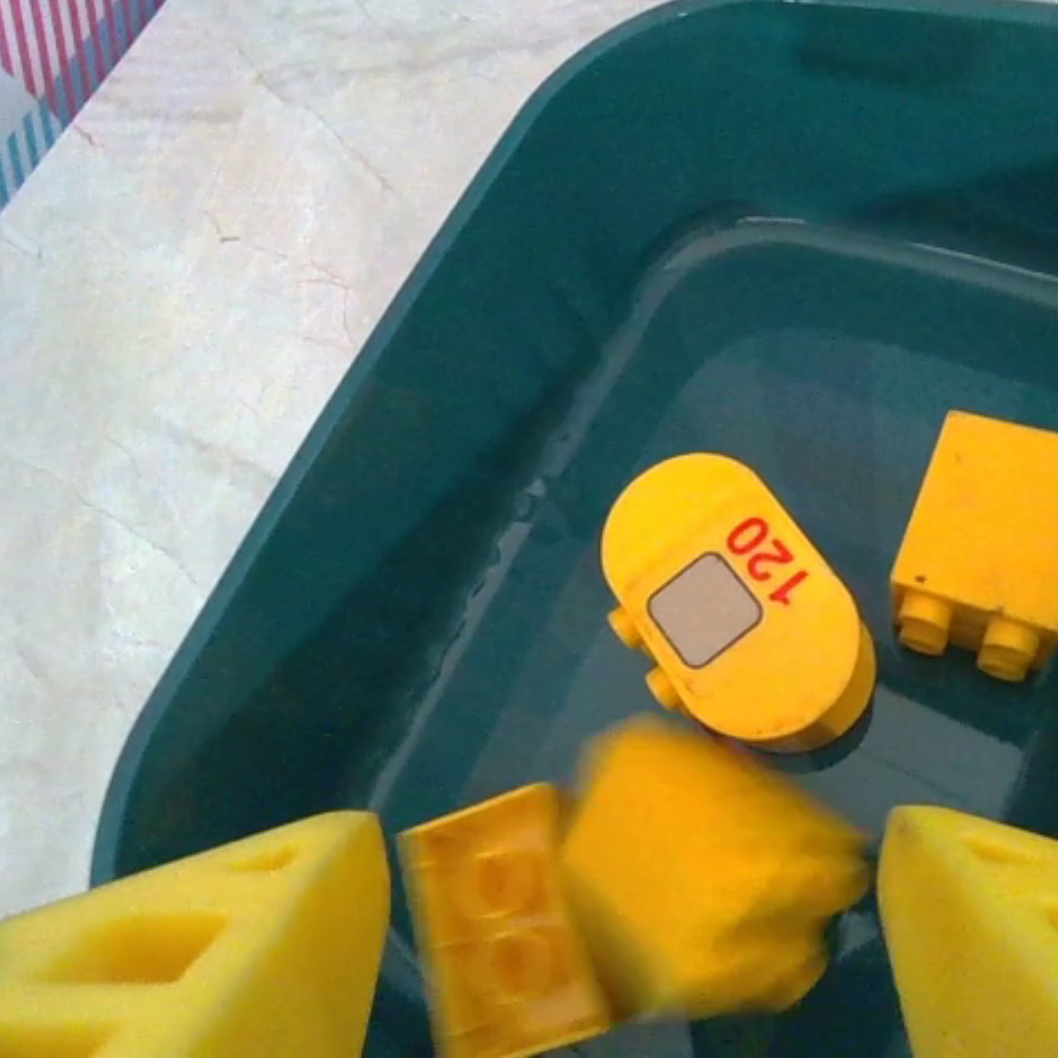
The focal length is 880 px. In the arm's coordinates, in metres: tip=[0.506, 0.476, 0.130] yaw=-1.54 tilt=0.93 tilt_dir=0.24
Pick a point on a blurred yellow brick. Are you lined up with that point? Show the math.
Blurred yellow brick: at (706, 869)
Where the gripper would land, going straight down: (729, 886)
Offset right in the picture: about -0.005 m
Offset up in the picture: about 0.003 m
Picture right, in the arm's axes = (cos(yaw), sin(yaw)) = (cos(-1.54), sin(-1.54)) = (0.031, -1.000)
Picture up, in the arm's axes = (-sin(yaw), cos(yaw)) = (1.000, 0.031)
Move = offset right * picture right + offset up * picture up = -0.005 * (0.031, -1.000) + 0.003 * (1.000, 0.031) = (0.003, 0.005) m
Goal = tip + move = (0.506, 0.476) + (0.003, 0.005) = (0.509, 0.481) m
Length of the move = sqrt(0.003^2 + 0.005^2) = 0.006 m
Lined up (within 0.02 m)? 0.006 < 0.02, so yes
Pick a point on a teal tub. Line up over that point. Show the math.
Teal tub: at (295, 568)
Where the gripper would land, going straight down: (729, 886)
Offset right in the picture: about -0.084 m
Offset up in the picture: about 0.063 m
Picture right, in the arm's axes = (cos(yaw), sin(yaw)) = (cos(-1.54), sin(-1.54)) = (0.031, -1.000)
Picture up, in the arm's axes = (-sin(yaw), cos(yaw)) = (1.000, 0.031)
Move = offset right * picture right + offset up * picture up = -0.084 * (0.031, -1.000) + 0.063 * (1.000, 0.031) = (0.060, 0.086) m
Goal = tip + move = (0.506, 0.476) + (0.060, 0.086) = (0.566, 0.562) m
Length of the move = sqrt(0.060^2 + 0.086^2) = 0.105 m
Lined up to begin with (within 0.02 m)? 0.105 >= 0.02, so no
